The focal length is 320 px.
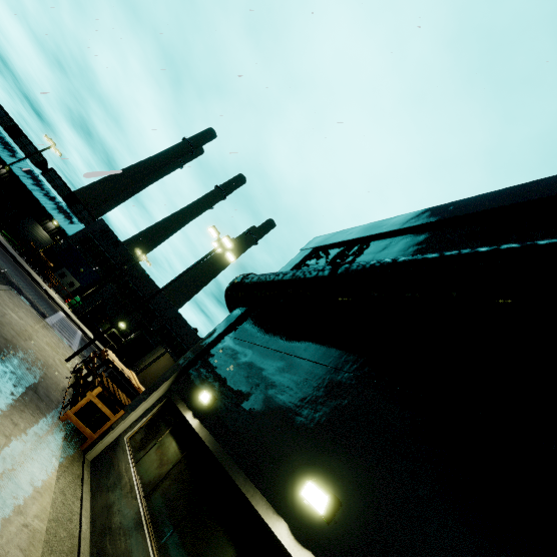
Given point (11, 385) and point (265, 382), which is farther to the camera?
point (11, 385)

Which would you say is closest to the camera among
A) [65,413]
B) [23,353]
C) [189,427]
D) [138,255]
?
[189,427]

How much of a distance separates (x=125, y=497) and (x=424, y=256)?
734cm

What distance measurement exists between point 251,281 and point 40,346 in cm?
996

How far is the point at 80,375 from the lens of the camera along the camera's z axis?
12.7 metres

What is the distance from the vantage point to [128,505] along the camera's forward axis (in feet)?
20.8

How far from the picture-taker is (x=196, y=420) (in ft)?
24.6

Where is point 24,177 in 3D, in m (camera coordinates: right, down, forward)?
(-33.80, -13.39, 42.92)

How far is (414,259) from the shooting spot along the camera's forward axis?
5.06 meters

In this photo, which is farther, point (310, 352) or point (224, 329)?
point (224, 329)

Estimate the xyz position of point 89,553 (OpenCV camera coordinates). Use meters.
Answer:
(-3.33, 4.86, 5.84)

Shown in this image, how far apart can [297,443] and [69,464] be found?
6.38 metres

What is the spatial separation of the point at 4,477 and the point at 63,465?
2.75 metres

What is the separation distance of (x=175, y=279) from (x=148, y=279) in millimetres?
32786

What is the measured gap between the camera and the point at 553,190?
633cm

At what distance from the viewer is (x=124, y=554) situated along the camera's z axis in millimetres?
5307

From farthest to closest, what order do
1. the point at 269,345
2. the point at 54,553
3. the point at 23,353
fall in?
the point at 23,353
the point at 269,345
the point at 54,553

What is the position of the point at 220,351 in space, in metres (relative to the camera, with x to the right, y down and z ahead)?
(-1.81, 2.30, 10.21)

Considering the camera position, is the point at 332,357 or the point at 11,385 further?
the point at 11,385

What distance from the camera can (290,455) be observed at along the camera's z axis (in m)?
5.00

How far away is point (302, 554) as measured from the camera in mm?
3687

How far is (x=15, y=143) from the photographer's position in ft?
160

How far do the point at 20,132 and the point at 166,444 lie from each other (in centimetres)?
6128
